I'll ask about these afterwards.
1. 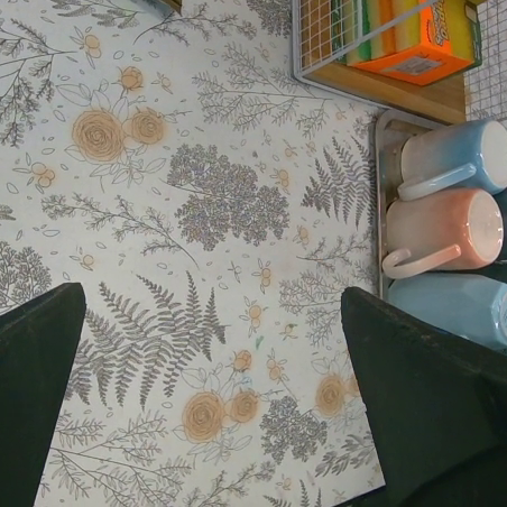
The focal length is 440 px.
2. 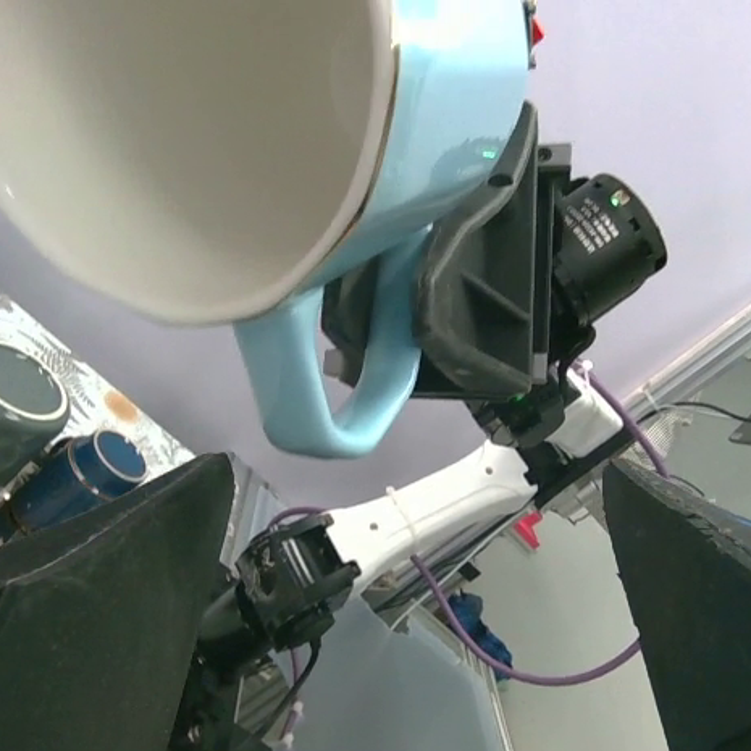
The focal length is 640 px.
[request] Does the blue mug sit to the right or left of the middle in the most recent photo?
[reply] Left
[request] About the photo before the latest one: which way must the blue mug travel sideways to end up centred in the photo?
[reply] Left
